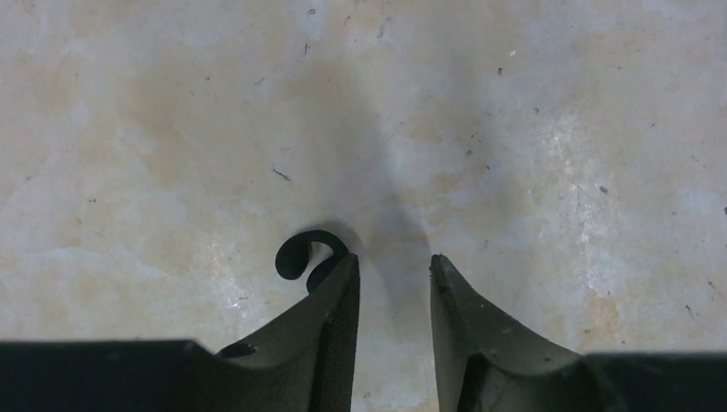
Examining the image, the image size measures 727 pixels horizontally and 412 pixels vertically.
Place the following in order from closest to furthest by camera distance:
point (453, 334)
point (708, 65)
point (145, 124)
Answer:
point (453, 334)
point (708, 65)
point (145, 124)

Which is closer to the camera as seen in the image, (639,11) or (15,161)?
(639,11)

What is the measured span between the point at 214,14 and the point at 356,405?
15.2 centimetres

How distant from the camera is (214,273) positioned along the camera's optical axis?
172mm

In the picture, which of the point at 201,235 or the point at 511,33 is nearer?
the point at 511,33

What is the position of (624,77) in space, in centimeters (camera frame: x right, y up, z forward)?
(8.7, 4.3, 14.1)

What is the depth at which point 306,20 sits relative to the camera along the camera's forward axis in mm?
152

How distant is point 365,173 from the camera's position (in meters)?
0.16

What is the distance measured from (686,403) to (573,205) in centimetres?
13.2

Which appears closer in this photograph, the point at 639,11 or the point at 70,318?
the point at 639,11

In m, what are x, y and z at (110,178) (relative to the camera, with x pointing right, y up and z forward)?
(-0.093, 0.010, 0.171)

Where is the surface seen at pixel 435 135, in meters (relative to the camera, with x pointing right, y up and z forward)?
(0.025, 0.024, 0.153)

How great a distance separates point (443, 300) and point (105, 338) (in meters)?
0.14

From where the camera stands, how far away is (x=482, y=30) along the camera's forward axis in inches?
5.71

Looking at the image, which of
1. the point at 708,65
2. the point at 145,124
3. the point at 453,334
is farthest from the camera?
the point at 145,124

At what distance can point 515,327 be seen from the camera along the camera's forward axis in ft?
0.28

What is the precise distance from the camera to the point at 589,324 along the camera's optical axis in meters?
0.16

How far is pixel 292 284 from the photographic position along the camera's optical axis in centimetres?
16.8

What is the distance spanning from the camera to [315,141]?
0.520 feet

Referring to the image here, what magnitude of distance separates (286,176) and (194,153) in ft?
0.11

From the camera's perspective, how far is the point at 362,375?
171 mm

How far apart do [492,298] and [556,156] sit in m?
0.06

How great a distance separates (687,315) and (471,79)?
115 mm
